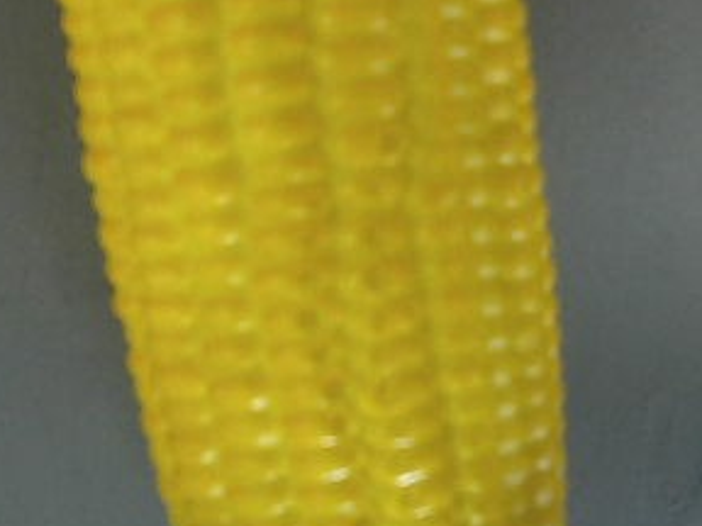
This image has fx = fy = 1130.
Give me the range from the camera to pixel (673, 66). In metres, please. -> About 0.161m
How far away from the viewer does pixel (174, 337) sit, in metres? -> About 0.121m
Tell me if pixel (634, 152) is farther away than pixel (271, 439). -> Yep
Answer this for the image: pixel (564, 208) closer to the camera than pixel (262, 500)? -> Nope
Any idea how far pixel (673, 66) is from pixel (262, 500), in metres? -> About 0.085m
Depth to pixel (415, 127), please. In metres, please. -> About 0.116m
